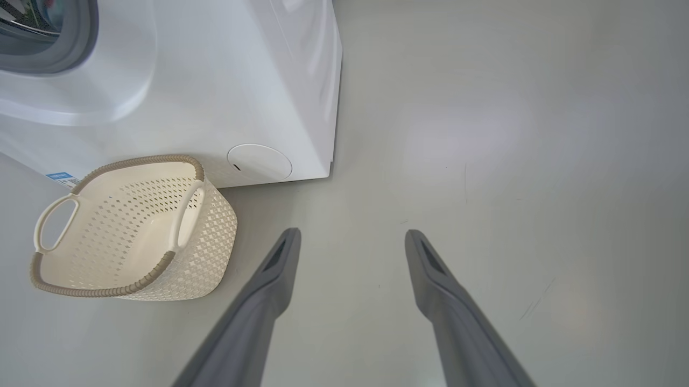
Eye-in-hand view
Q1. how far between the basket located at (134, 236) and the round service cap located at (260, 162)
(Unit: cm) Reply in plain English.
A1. Going straight from the basket located at (134, 236) to the round service cap located at (260, 162) covers 30.8 cm.

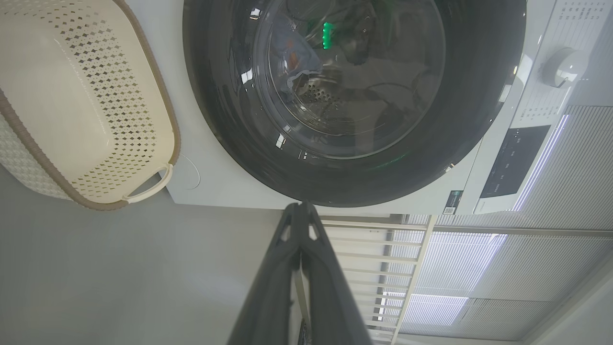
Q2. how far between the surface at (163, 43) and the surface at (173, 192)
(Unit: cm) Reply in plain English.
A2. Going straight from the surface at (163, 43) to the surface at (173, 192) covers 33.5 cm.

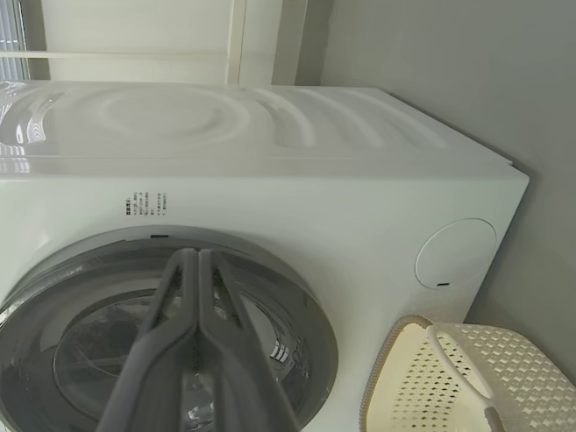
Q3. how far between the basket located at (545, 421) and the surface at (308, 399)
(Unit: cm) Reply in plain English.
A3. Going straight from the basket located at (545, 421) to the surface at (308, 399) covers 25.8 cm.

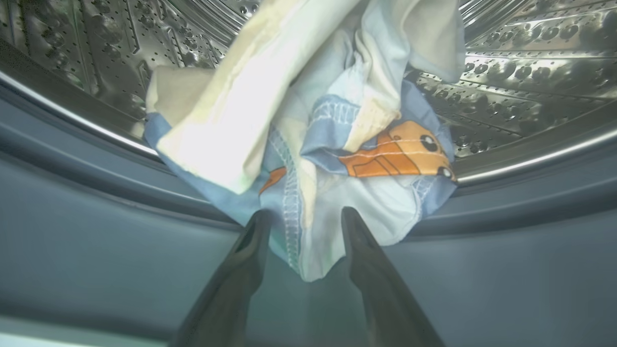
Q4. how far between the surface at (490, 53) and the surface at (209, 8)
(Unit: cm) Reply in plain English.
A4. Going straight from the surface at (490, 53) to the surface at (209, 8) covers 32.3 cm.

